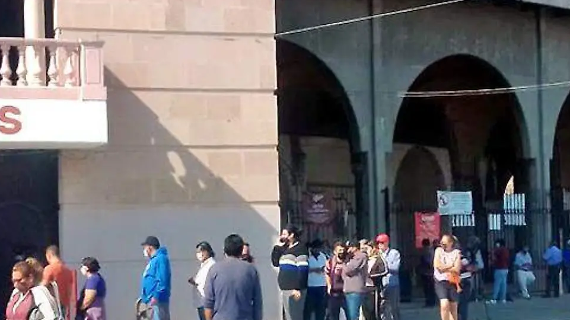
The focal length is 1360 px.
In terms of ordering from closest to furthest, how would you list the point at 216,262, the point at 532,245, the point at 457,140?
the point at 216,262 → the point at 532,245 → the point at 457,140

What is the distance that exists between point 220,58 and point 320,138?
20.1 meters

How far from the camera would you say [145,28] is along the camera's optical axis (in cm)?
1870

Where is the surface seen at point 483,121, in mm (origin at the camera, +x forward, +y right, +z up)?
(41519, 6029, 1183)

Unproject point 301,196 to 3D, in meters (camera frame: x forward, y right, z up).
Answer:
(37.14, 0.43, -0.99)

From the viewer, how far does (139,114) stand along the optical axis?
18690 millimetres

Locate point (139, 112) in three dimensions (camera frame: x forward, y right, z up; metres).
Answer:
(18.69, -2.02, 0.65)

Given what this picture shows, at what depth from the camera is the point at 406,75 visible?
31.2 meters

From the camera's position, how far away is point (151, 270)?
55.8 ft

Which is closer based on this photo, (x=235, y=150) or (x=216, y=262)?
(x=216, y=262)

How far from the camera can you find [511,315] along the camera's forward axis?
1066 inches

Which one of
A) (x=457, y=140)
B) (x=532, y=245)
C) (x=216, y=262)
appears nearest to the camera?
(x=216, y=262)

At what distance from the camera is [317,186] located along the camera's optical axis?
3878 cm

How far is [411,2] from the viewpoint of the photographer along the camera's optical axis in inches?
1214

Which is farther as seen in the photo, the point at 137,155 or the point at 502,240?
the point at 502,240

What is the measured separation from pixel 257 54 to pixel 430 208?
86.1 ft

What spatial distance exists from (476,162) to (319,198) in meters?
8.56

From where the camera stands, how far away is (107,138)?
17.8 metres

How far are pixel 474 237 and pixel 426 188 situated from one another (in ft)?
42.1

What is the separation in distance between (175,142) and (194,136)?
286mm

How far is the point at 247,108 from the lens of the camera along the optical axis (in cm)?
1930

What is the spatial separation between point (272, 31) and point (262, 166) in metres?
1.96
